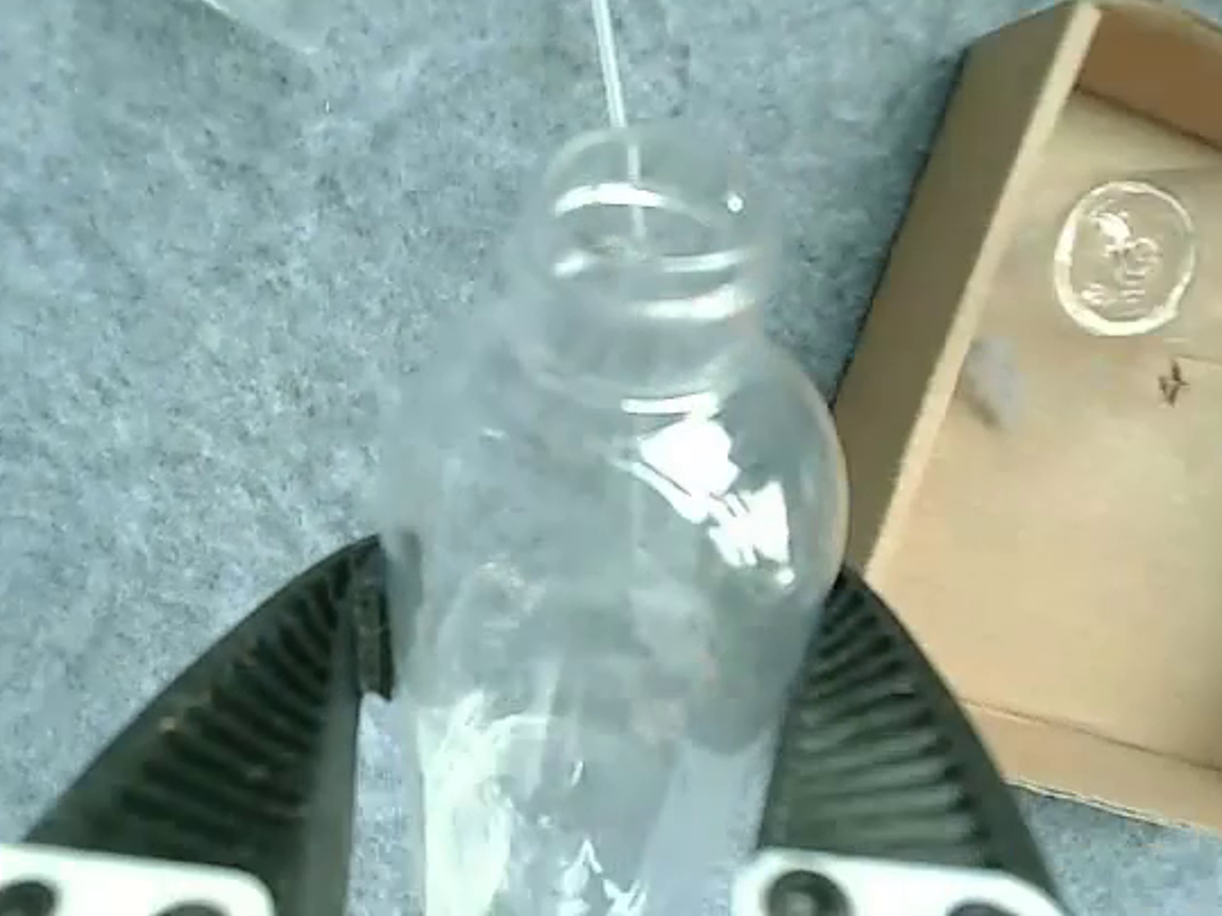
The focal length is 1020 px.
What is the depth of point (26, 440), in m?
0.221
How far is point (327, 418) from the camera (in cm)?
22.7
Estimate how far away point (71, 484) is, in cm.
22.4
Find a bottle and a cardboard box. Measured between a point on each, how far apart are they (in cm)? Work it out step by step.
Bottle: pixel (604, 722), depth ≈ 12.0 cm
Cardboard box: pixel (1050, 552), depth ≈ 25.2 cm
Offset in the image plane ≈ 11.8 cm
Depth offset = 25.2 − 12.0 = 13.2 cm
Total distance = √(offset in the image plane² + depth offset²) = √(11.8² + 13.2²) = 17.7 cm
